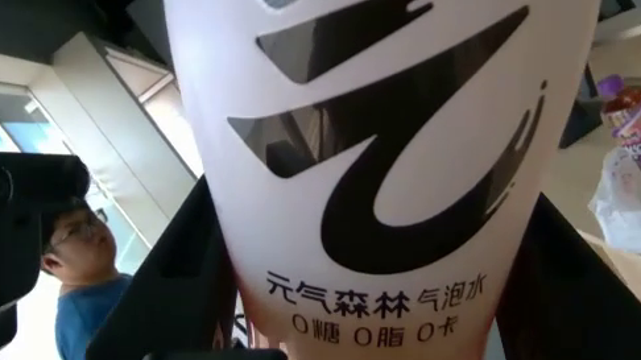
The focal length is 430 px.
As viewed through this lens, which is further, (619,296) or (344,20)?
(619,296)

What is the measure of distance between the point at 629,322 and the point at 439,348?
0.033 meters

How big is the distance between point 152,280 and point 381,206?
46 mm

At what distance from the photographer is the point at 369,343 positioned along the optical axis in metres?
0.082

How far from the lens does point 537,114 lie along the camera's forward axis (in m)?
0.062

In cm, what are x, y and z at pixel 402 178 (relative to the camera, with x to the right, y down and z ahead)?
(1.2, 0.0, 6.3)

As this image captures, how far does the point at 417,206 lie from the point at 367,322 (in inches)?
1.05

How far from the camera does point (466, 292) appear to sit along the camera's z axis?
0.078 meters

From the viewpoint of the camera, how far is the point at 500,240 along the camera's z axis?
0.244ft

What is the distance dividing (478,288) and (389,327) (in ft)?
0.059

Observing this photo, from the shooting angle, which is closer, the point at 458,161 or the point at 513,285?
the point at 458,161

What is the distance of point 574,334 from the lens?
7.0 cm

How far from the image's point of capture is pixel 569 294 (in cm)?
7.7

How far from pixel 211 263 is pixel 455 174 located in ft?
0.164

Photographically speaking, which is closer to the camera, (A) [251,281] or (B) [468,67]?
(B) [468,67]

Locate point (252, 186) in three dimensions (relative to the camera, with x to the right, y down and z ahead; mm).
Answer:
(-11, 1, 69)

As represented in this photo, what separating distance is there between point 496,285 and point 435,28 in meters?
0.053

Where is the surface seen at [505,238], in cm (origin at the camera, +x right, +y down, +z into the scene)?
(3.2, 1.0, 7.5)

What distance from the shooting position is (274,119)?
0.201 feet

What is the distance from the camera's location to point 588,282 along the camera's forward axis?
0.258ft

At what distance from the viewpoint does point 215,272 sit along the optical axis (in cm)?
8.5
